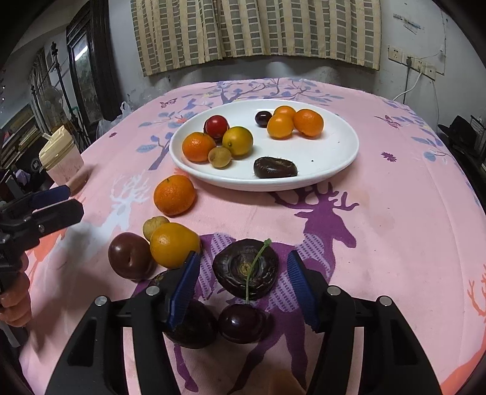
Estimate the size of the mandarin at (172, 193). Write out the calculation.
True span ≈ 4.0 cm
Opposite edges: (164, 178), (184, 213)
Span in the image = √((184 - 164)² + (213 - 178)²) = 40 px
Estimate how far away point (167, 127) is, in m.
0.348
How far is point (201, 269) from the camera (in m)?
0.146
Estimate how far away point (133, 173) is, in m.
0.252
